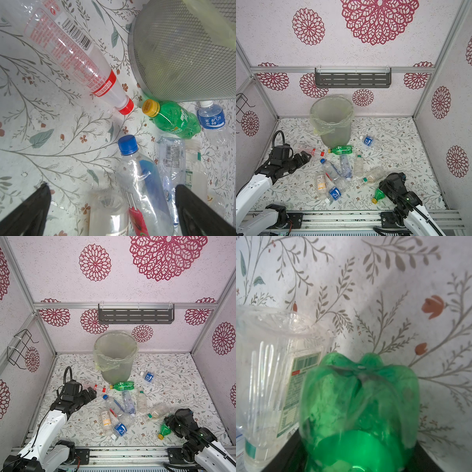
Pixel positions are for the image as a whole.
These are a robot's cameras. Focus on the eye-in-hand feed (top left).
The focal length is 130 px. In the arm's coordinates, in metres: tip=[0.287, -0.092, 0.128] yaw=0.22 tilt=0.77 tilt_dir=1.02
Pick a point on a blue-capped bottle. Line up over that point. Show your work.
Blue-capped bottle: at (141, 183)
Going straight down, the gripper lands at: (70, 157)
Offset right in the image ≈ 0.090 m
Offset up in the image ≈ -0.039 m
Image right, in the arm's axes = (cos(yaw), sin(yaw)) = (cos(0.22), sin(0.22)) = (0.976, 0.218)
Image up, in the arm's axes = (-sin(yaw), cos(yaw)) = (-0.218, 0.976)
Move = offset right · image right + offset up · image up = 0.090 · (0.976, 0.218) + (-0.039) · (-0.218, 0.976) = (0.096, -0.018) m
Goal = tip + move = (0.287, -0.092) + (0.096, -0.018) = (0.383, -0.110) m
Distance to move = √(0.096² + (-0.018)²) = 0.098 m
Lined up before moving (within 0.02 m)? 0.098 ≥ 0.02, so no
